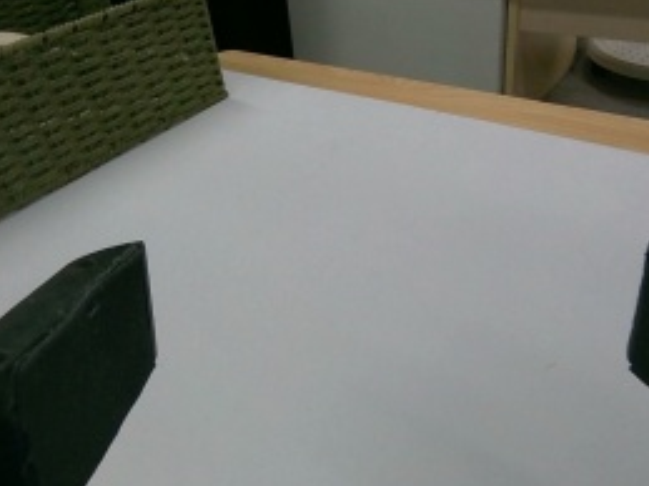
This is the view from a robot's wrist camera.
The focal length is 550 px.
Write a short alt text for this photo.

A gripper's dark fingers reach over a white surface with a woven container at the upper left.

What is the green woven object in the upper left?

A basket

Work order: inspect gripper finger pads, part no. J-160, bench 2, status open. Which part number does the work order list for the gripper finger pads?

The work order lists part number J-160.

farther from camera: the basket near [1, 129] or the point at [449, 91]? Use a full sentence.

Of the basket near [1, 129] and the point at [449, 91], the one with the larger depth is the point at [449, 91].

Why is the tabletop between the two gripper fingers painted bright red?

It isn't red; the surface between the fingers is white.

